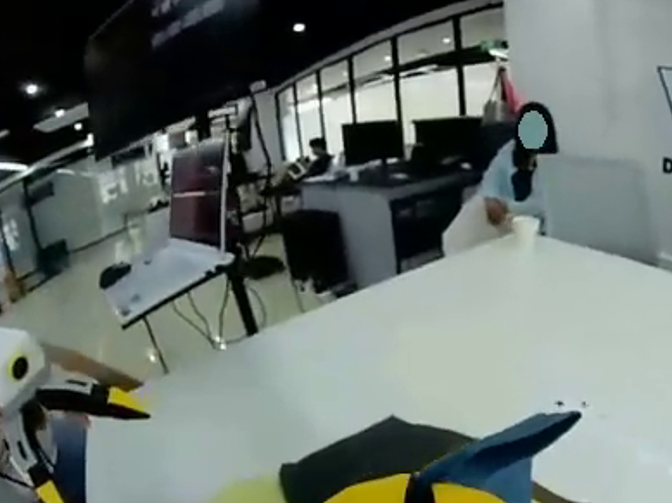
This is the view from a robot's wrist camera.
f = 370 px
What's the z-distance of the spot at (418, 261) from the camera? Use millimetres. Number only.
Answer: 2353
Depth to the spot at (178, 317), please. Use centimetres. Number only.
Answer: 278.3
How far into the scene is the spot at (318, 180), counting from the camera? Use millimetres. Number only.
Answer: 2867
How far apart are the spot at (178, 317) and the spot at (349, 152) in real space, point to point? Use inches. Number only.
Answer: 74.1
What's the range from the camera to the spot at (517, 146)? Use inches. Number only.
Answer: 70.6
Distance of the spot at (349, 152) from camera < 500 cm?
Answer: Yep
